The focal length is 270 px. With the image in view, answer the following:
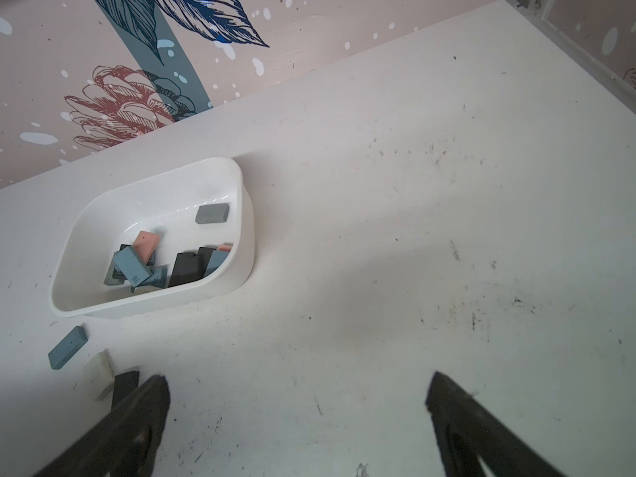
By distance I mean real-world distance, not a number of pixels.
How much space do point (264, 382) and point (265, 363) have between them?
0.02 m

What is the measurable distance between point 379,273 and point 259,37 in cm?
43.0

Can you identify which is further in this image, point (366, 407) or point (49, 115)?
point (49, 115)

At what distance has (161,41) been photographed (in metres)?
0.43

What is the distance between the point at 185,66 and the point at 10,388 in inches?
20.52

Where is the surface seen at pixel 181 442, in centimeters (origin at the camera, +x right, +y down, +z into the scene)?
(-13.4, 18.6, 25.2)

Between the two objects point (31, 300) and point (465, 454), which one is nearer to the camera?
point (465, 454)

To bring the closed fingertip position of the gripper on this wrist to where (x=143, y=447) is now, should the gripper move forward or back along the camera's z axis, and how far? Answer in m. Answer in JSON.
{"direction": "back", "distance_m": 0.017}

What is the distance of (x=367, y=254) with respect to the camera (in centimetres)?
30.2

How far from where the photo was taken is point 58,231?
0.43 m

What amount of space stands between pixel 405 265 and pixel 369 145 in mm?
168

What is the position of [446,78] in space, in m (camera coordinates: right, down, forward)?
(0.181, -0.213, 0.398)

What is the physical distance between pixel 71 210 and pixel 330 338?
51.6 centimetres

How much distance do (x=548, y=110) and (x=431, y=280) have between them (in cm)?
24.8

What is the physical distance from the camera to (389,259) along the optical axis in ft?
0.96

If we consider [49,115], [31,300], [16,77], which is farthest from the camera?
[49,115]

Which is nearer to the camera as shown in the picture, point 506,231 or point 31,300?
point 506,231

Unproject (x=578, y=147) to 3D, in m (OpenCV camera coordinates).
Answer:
(0.277, -0.091, 0.310)

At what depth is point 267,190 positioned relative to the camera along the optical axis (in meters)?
0.38

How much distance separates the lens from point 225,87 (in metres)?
0.51

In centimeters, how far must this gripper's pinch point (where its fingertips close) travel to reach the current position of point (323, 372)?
17.6

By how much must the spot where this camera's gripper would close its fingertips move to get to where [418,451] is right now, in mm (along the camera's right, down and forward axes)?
(86, 107, 125)

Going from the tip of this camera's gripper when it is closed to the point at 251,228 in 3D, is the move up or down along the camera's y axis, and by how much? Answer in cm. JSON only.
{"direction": "up", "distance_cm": 6.1}

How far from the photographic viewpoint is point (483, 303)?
0.849ft

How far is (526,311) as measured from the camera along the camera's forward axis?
25.0cm

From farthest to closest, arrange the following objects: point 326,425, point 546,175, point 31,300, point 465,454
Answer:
point 31,300 → point 546,175 → point 326,425 → point 465,454

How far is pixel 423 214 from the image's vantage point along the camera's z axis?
310 mm
